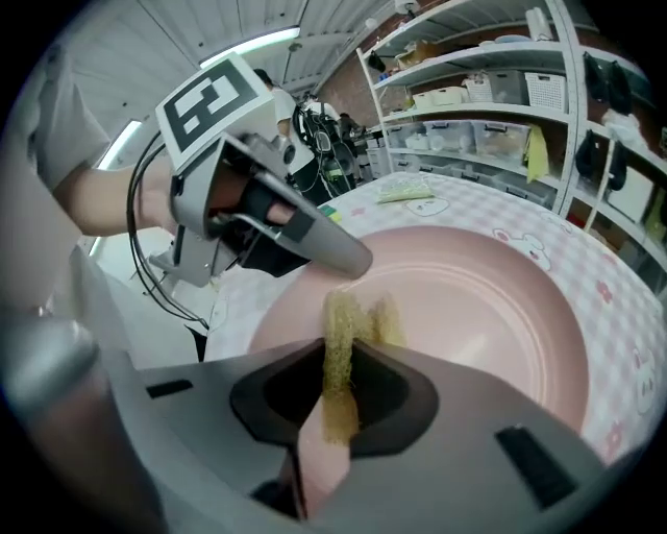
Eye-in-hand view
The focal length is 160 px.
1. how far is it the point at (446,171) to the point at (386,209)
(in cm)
about 146.7 centimeters
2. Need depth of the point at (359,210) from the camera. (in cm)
about 33.3 centimeters
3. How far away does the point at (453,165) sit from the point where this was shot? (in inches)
about 45.0 inches
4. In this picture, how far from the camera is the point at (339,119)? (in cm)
about 156.5 centimeters
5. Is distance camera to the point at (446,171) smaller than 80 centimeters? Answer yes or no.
no
